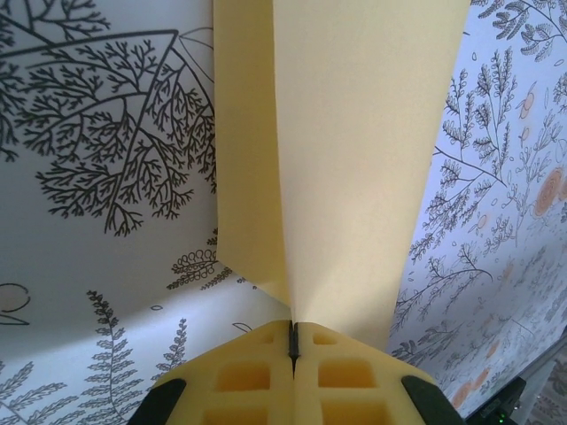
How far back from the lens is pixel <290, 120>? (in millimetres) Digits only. 94
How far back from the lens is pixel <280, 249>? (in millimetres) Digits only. 107
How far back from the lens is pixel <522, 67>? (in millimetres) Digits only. 166
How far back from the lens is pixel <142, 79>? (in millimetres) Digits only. 74
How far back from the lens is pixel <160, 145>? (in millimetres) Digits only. 81
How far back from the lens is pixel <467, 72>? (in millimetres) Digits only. 141
